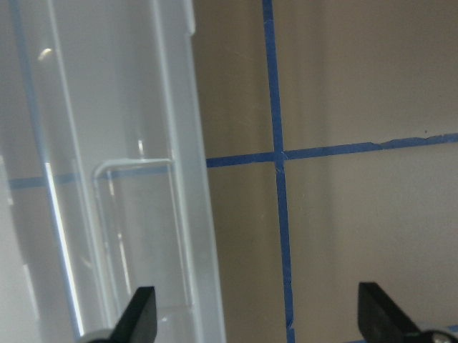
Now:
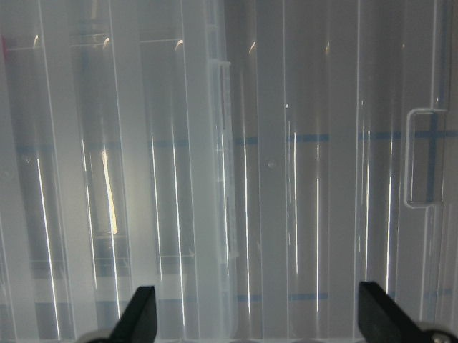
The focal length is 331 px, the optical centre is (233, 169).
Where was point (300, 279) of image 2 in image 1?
out of view
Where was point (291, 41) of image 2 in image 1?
[67, 40]
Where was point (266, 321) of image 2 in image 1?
out of view
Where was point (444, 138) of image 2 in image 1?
[293, 160]
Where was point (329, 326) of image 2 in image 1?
out of view
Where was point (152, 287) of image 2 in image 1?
on the gripper
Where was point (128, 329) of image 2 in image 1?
on the gripper
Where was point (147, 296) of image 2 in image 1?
on the gripper
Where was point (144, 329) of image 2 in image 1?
on the gripper
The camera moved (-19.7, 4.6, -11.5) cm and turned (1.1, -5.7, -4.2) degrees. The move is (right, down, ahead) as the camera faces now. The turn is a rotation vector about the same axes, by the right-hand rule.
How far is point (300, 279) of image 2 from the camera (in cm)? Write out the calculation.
In image 1: out of view, so can't triangulate
Depth ≈ 49.5 cm
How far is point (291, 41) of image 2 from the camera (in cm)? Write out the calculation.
In image 1: (67, 40)
Lens distortion: small
With the camera's turn undone = (67, 40) rotated by (-1.1, 5.7, 4.2) degrees = (116, 42)
Shift in x = 116 - 291 = -175 px
Pixels from centre = 116 - 233 = -117 px
Depth = (focal length × move right - pixels from centre × move ahead) / shift = (331 × (-19.7) - (-117) × (-11.5)) / (-175) = (-6520.7 - 1345.5) / (-175) = -7866.2 / (-175) = 44.9 cm
